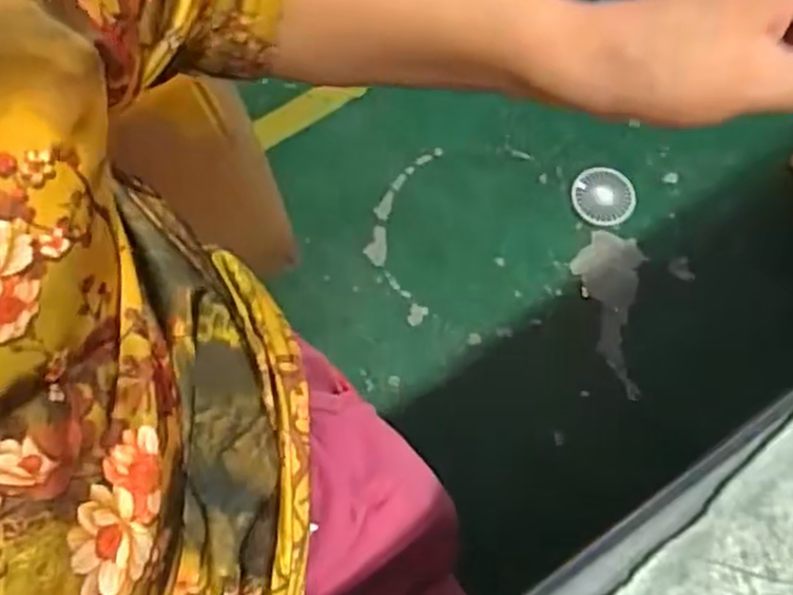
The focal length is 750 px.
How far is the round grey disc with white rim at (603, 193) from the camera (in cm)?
108.8
